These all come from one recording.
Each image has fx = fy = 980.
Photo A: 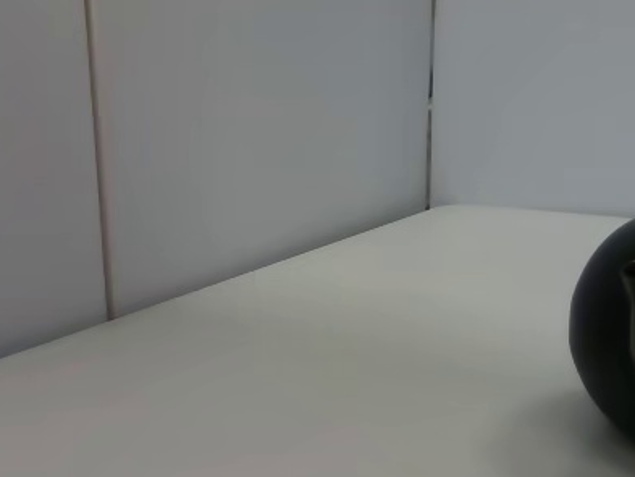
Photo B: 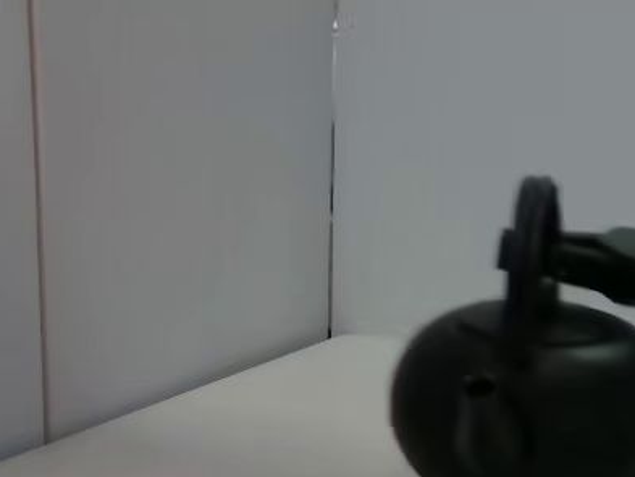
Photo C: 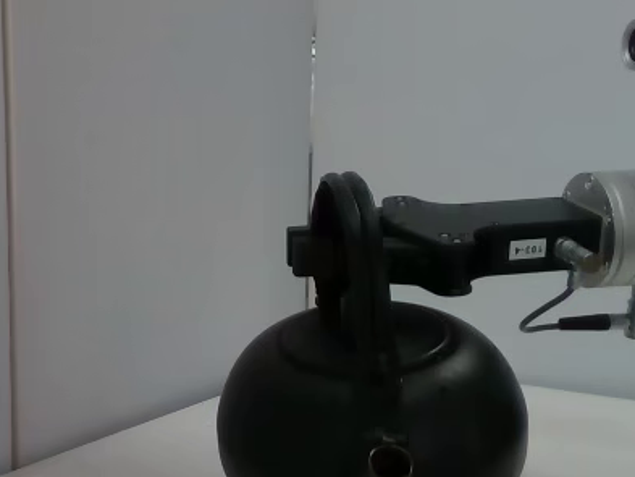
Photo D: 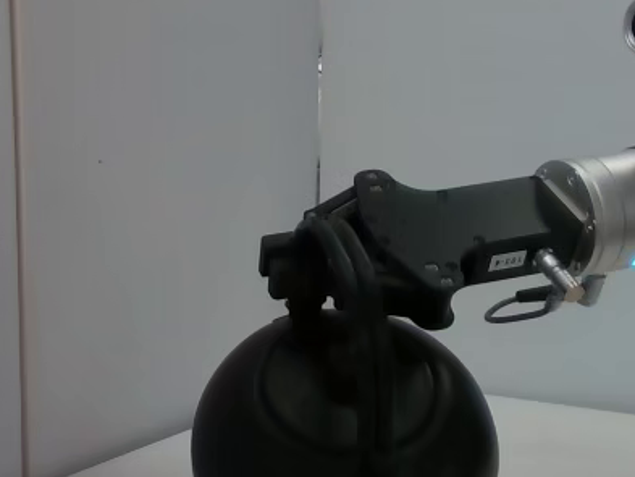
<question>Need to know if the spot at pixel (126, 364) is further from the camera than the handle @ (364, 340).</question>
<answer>Yes.</answer>
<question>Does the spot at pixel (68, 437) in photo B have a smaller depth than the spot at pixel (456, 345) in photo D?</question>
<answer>Yes.</answer>
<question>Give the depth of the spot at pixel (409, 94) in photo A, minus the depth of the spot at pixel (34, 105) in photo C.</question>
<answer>23.0 centimetres.</answer>
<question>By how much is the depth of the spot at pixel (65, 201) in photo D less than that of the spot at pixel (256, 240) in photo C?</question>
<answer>23.8 centimetres.</answer>
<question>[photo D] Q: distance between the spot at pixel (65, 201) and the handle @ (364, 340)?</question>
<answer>Roughly 33.7 centimetres.</answer>
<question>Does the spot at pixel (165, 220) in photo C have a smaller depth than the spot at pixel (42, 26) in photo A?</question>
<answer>No.</answer>
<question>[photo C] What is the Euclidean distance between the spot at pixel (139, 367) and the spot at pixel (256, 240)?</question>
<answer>Roughly 19.1 centimetres.</answer>
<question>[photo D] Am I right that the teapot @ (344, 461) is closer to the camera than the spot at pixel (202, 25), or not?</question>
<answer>Yes.</answer>
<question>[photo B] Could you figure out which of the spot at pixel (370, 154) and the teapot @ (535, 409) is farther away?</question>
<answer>The spot at pixel (370, 154).</answer>
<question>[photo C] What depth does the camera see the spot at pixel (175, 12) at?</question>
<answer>Roughly 74.6 centimetres.</answer>
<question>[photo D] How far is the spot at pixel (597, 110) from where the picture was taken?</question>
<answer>Roughly 84.6 centimetres.</answer>
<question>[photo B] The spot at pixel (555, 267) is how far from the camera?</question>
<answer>Roughly 43.7 centimetres.</answer>
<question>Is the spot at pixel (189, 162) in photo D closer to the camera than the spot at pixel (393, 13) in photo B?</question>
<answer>Yes.</answer>
